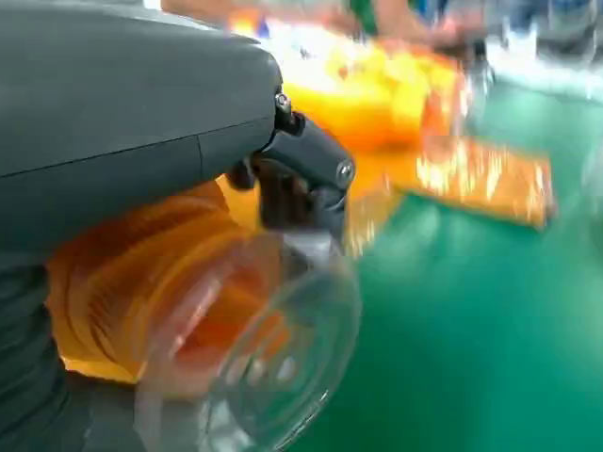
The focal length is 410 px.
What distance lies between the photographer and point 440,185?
13.76 inches

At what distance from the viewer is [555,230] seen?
31.0 centimetres

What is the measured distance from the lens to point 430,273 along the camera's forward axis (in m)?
0.266

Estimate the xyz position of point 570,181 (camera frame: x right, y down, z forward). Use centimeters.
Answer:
(27.0, -4.5, 38.5)

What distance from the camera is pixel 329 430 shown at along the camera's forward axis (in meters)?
0.176

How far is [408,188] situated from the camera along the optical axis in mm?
347

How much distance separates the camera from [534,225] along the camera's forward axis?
315 millimetres

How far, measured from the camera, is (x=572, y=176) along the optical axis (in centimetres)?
39.4

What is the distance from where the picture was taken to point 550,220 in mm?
322

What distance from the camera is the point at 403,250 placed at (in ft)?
0.938
